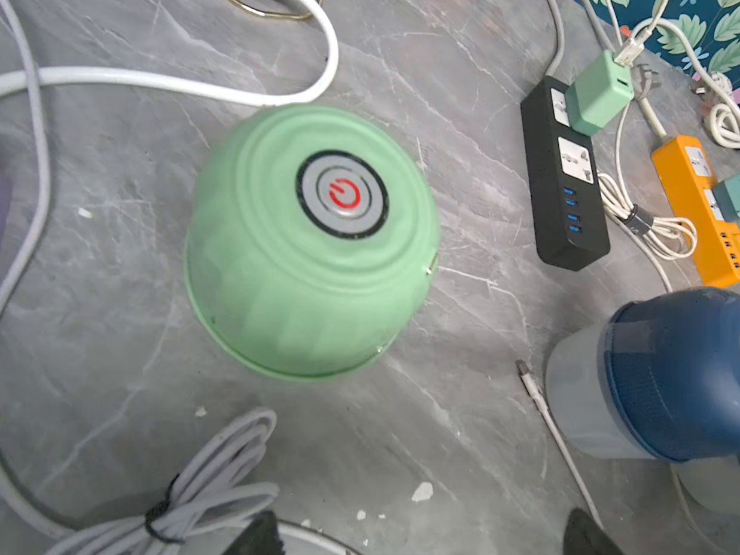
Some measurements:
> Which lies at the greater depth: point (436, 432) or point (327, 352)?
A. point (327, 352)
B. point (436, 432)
B. point (436, 432)
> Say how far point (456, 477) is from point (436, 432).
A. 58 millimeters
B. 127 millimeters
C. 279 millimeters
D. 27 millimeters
D. 27 millimeters
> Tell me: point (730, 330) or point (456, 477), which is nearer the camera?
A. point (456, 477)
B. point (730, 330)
B. point (730, 330)
